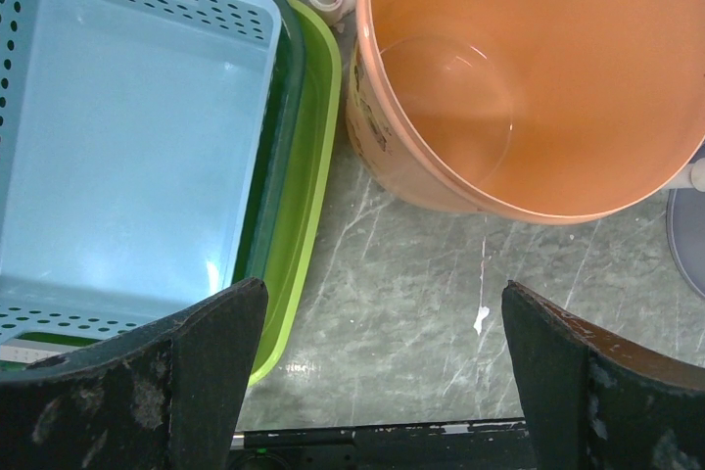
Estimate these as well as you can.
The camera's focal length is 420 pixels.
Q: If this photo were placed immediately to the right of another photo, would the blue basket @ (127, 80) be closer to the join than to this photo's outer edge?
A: Yes
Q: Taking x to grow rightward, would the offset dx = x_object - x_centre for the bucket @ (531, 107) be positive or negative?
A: Positive
